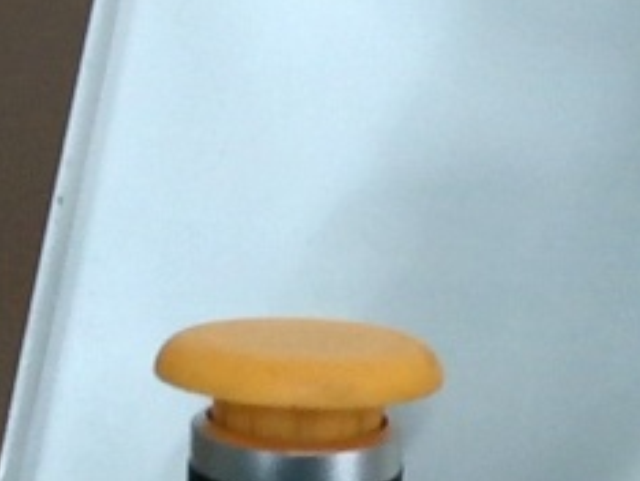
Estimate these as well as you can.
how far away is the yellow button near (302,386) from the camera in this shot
0.138 m.
